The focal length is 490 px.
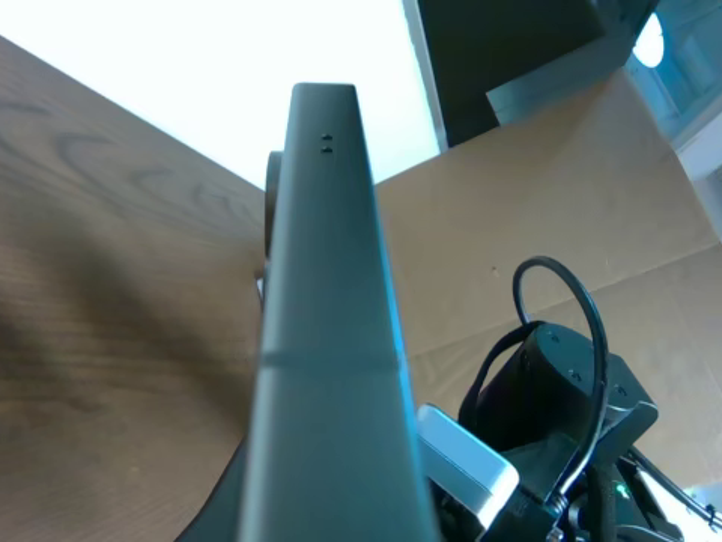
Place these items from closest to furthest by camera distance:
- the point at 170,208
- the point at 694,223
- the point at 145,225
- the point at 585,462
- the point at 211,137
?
the point at 585,462 → the point at 145,225 → the point at 170,208 → the point at 211,137 → the point at 694,223

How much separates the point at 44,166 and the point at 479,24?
76.2cm

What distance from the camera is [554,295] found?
1.037 m

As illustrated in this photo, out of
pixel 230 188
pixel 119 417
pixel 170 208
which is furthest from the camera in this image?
pixel 230 188

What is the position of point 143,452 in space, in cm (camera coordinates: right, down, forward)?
(-18.3, 15.3, 39.7)

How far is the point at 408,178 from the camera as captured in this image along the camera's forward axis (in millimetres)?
1156

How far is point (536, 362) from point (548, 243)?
864mm

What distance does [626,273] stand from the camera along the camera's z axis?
100.5 cm

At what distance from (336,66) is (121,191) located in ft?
1.160

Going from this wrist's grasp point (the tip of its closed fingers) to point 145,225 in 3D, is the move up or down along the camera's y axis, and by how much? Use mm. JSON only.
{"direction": "up", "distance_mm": 86}

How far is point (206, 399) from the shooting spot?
0.516 metres

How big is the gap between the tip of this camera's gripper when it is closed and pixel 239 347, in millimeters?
564

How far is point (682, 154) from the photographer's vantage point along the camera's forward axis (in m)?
2.405

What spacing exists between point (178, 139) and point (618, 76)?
0.904 m

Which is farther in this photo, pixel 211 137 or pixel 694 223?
pixel 694 223

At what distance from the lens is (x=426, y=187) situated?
1.140m

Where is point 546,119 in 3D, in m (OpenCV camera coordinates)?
(0.398, -0.326, 1.083)

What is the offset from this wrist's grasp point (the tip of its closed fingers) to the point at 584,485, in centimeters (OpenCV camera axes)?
(13.1, 8.4, 18.2)

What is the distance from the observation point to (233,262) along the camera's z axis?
724 mm

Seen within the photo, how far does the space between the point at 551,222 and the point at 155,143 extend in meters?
0.794

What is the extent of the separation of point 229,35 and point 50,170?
0.843 feet

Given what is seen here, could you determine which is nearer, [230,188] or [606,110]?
[230,188]

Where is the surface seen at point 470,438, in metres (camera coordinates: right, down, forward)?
(0.037, 0.058, 0.172)

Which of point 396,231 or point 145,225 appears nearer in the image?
point 145,225

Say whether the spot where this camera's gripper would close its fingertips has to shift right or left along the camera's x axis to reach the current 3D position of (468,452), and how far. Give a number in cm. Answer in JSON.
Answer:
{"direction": "right", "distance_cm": 4.4}

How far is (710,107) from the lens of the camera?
80.44 inches

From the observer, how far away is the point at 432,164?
114.5 cm
